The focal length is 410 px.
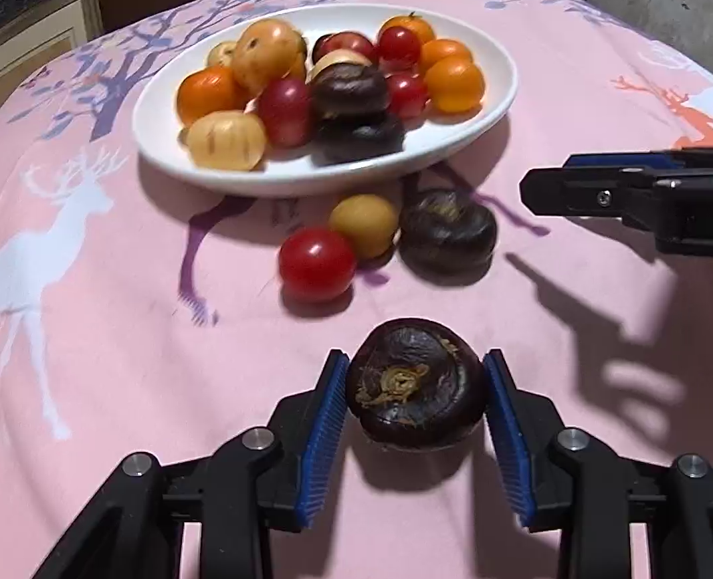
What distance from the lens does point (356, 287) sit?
17.3cm

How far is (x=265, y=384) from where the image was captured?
150 millimetres

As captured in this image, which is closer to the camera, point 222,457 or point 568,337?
point 222,457

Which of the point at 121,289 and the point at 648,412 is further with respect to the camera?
the point at 121,289

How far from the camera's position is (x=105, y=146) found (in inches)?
10.39

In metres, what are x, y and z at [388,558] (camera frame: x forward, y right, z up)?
(0.110, 0.007, -0.085)

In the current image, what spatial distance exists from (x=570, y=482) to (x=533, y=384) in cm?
8.1

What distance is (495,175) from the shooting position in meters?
0.211

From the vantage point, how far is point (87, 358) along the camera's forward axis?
0.155m

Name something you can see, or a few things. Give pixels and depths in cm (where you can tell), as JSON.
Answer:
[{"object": "red fruit", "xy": [315, 264], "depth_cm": 15.3}, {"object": "dark purple mangosteen", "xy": [414, 391], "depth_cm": 10.6}, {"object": "small yellow fruit", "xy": [363, 224], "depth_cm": 16.8}, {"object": "white plate", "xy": [487, 114]}, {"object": "round table", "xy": [654, 89], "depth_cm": 26.7}]

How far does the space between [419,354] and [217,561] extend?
77mm

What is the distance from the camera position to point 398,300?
0.168 meters

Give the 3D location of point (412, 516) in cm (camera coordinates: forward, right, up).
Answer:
(11.8, 1.6, -7.4)

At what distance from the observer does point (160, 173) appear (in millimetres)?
232

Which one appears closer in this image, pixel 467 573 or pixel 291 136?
pixel 467 573

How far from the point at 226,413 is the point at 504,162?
0.193 metres

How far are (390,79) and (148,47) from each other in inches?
15.04

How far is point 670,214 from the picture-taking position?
0.267ft
